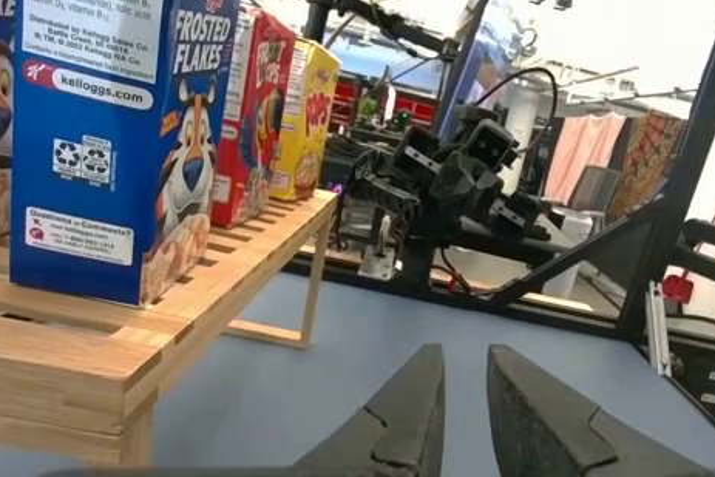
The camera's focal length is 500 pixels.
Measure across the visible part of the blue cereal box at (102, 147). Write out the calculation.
Physical size ~ 6.8 cm
Edges: (17, 145), (216, 150)
Size in pixels = sqrt((216 - 17)**2 + (150 - 145)**2) = 199 px
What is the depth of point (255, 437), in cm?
37.8
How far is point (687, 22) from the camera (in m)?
4.229
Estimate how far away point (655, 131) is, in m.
4.627
